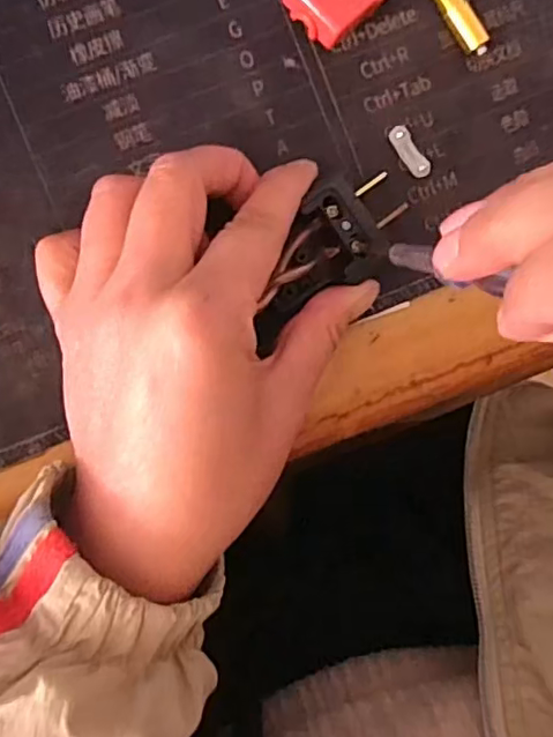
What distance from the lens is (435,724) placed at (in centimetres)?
26.9

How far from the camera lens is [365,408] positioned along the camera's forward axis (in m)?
0.265

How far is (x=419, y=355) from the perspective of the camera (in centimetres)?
26.1

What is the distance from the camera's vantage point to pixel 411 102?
0.248 m

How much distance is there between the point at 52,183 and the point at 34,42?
0.052 meters

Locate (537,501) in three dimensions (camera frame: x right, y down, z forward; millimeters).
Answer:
(130, 66, 343)

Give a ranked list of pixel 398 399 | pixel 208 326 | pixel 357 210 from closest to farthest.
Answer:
pixel 208 326 → pixel 357 210 → pixel 398 399

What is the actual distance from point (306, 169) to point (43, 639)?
0.173m

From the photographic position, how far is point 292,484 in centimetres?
56.0

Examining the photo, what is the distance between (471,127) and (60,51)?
0.156 m

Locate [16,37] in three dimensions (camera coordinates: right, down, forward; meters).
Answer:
(-0.095, -0.121, 0.230)

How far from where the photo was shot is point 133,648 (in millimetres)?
198

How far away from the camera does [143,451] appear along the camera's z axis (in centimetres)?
19.4

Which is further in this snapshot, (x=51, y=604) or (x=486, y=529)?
(x=486, y=529)

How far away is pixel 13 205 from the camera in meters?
0.234

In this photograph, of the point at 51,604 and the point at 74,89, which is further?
the point at 74,89

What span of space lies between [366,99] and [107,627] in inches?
7.94

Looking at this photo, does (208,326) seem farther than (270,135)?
No

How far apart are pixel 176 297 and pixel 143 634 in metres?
0.100

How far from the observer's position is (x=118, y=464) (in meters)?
0.199

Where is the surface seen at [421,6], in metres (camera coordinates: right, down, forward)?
(0.054, -0.135, 0.243)

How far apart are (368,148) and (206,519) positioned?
0.486 ft

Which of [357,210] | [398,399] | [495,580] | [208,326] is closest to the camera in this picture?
[208,326]
